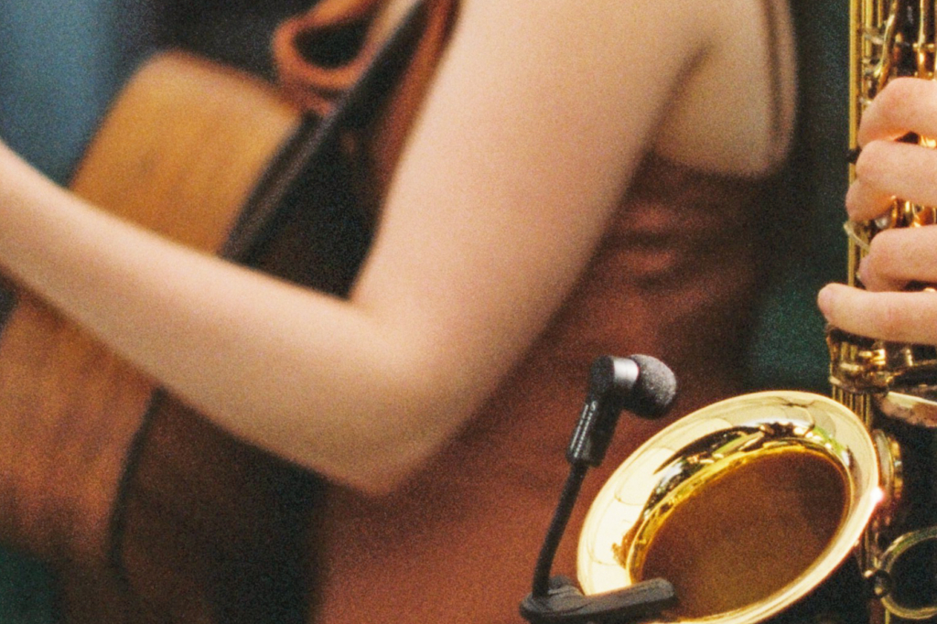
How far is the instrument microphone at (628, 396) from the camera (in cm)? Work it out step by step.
Opposite edges: (597, 356), (597, 466)
Physical size parallel to the image plane ≈ 7.9 cm
Size in the image = 466 - 356 = 110 px
Focal length ≈ 2490 px
Distance from the camera = focal length · physical size / size in the image = 2490 · 7.9 / 110 = 178.8 cm
